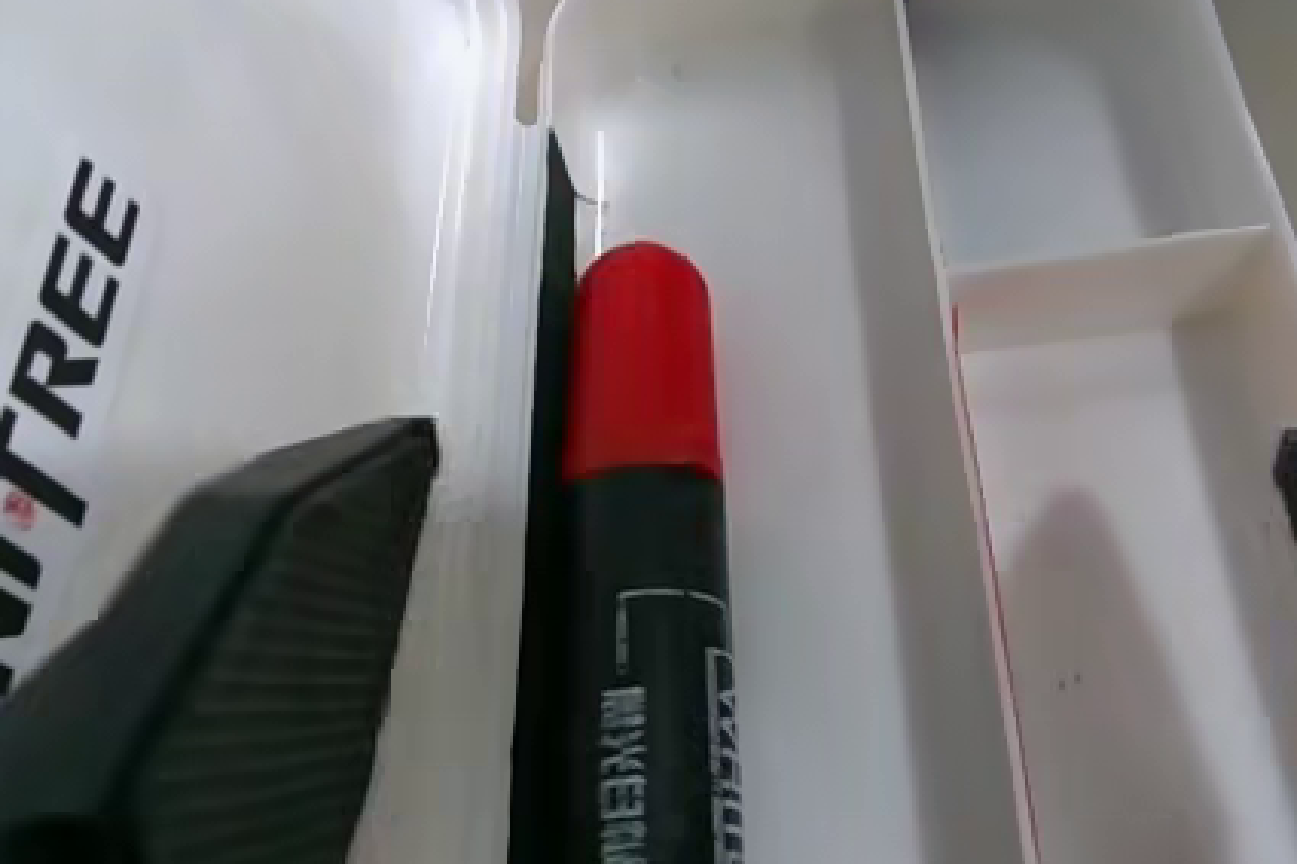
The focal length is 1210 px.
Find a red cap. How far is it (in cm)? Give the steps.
Pixel: (642, 328)
Opposite edges: (572, 362), (713, 359)
Span in pixels = √((713 - 572)² + (362 - 359)²) = 141 px
True span ≈ 1.6 cm
Depth = focal length × true span / span in pixels = 1210 × 1.6 / 141 = 13.7 cm
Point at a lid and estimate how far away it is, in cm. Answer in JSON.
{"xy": [175, 184], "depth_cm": 10.7}
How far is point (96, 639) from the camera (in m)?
0.065
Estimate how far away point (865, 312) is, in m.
0.146
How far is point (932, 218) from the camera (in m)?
0.145
